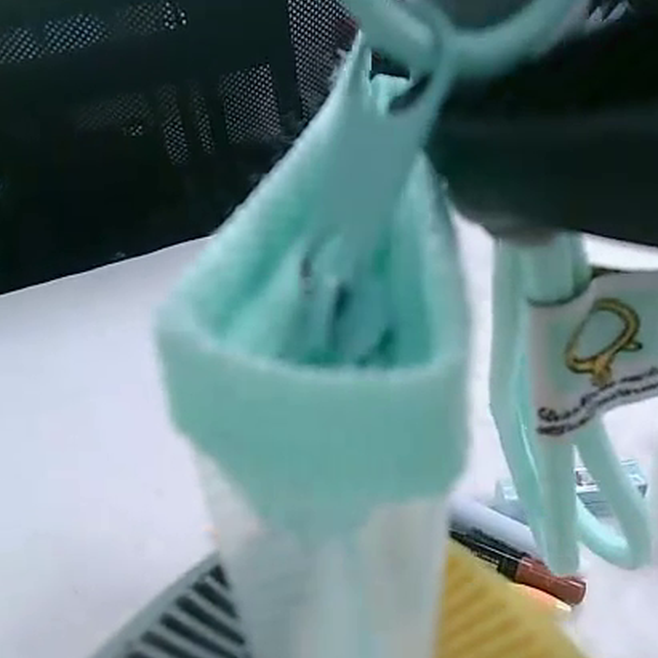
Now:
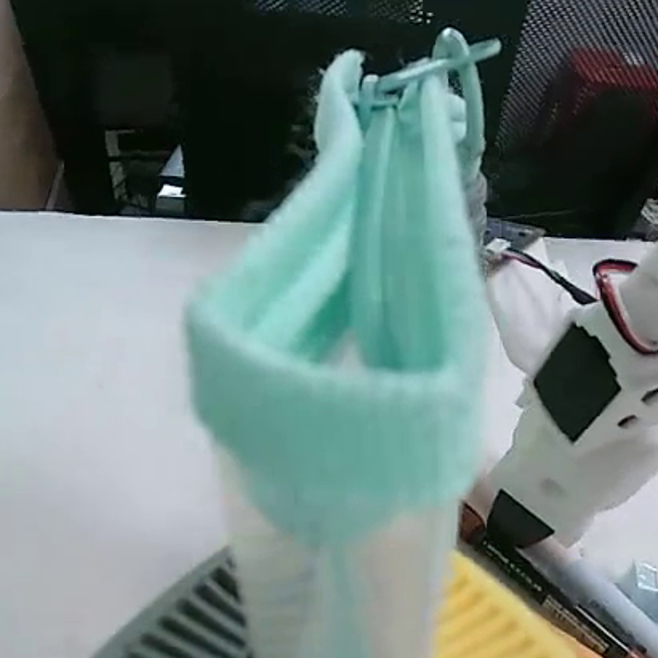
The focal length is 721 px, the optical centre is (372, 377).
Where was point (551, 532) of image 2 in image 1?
hidden
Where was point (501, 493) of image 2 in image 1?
hidden
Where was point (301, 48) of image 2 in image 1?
[40, 93]
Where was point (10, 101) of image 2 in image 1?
out of view
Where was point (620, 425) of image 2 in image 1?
hidden
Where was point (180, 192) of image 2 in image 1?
out of view
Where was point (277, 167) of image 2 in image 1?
[69, 217]
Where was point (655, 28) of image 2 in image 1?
out of view
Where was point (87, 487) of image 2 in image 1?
out of view
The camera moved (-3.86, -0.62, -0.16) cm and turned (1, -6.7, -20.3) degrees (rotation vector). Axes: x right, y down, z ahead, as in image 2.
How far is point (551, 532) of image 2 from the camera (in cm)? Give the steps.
Match in image 1: hidden, so can't triangulate
Depth ~ 28.8 cm
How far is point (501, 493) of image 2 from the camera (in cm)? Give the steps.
Match in image 1: hidden, so can't triangulate
Depth ~ 29.7 cm
